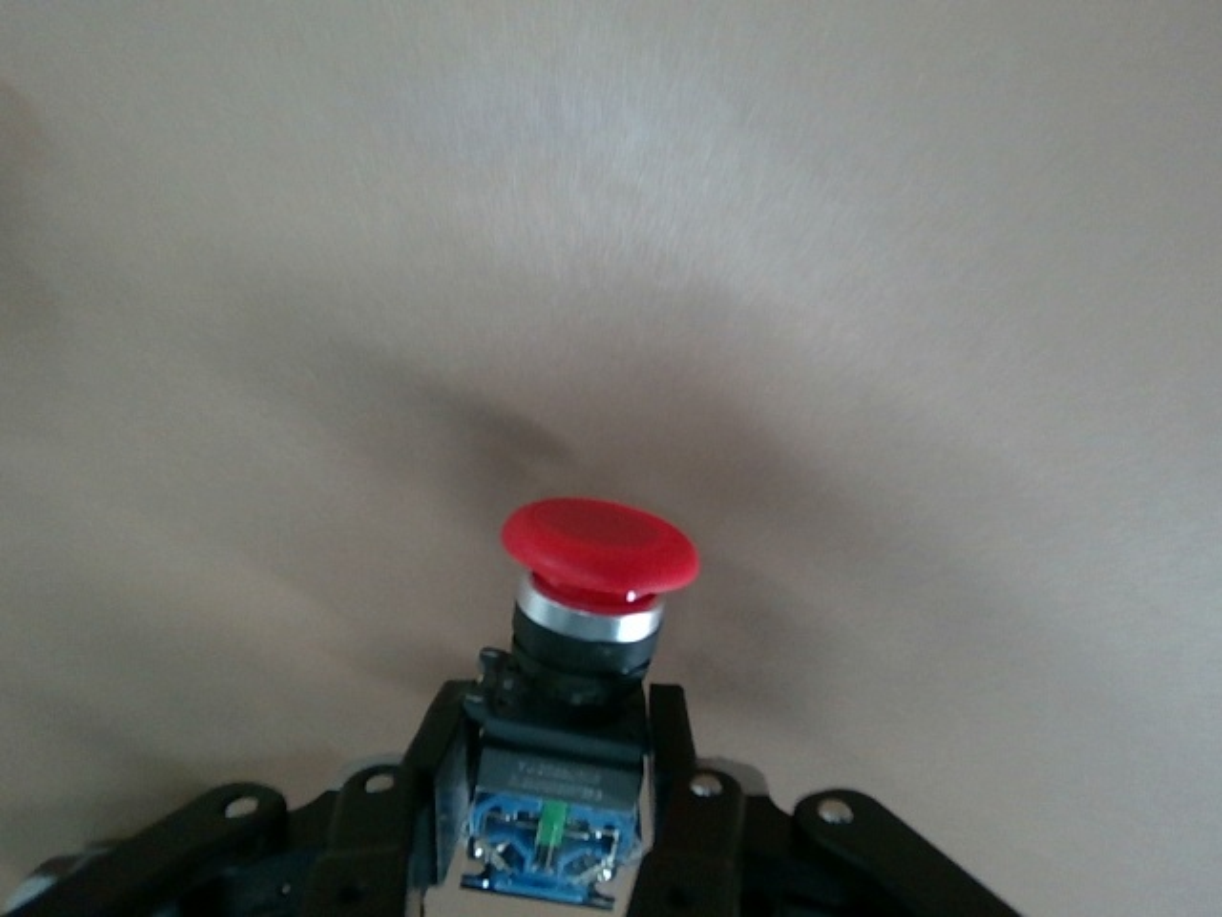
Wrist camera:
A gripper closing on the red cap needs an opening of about 3.9 centimetres.
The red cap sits 14.2 centimetres from the camera.
